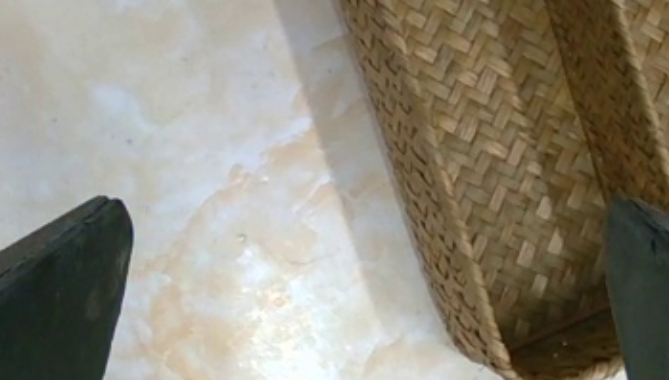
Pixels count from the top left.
Estimate depth: the point at (526,167). In m, please. -> 0.344 m
Estimate depth: the point at (537,6). In m, please. -> 0.336 m
Estimate depth: the point at (654,79). In m, please. -> 0.349 m
Estimate depth: the point at (388,125). In m, please. -> 0.306 m
Estimate depth: the point at (401,133). In m, please. -> 0.294 m
Estimate depth: the point at (361,12). In m, please. -> 0.289 m
Quick one: depth of the point at (41,379)? In m, please. -> 0.114 m
